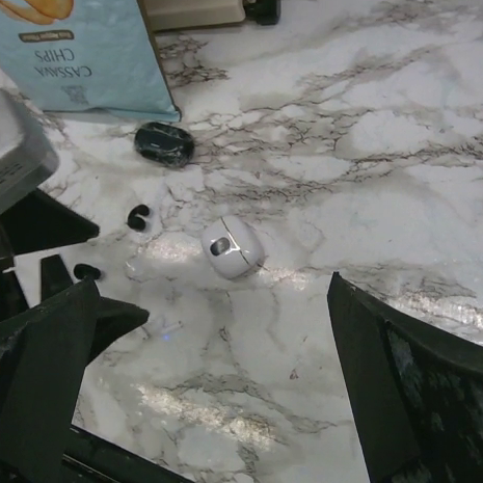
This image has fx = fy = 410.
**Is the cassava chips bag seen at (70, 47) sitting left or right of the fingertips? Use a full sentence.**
From the hand's current position, the cassava chips bag seen at (70, 47) is to the left.

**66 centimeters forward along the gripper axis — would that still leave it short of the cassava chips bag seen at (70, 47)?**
Nope.

